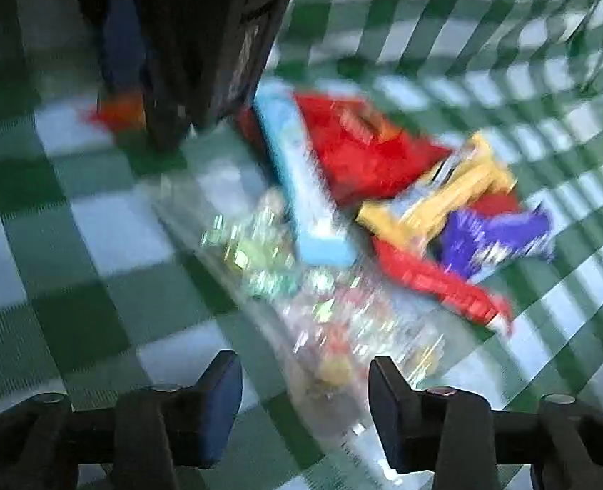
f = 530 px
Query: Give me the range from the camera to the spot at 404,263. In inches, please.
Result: 9.0in
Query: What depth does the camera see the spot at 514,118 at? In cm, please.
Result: 42.4cm
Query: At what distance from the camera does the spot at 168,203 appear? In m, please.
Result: 0.206m
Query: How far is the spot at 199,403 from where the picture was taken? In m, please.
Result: 0.095m
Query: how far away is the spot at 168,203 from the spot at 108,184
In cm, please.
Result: 2.6cm
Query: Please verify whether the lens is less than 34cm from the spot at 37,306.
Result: yes
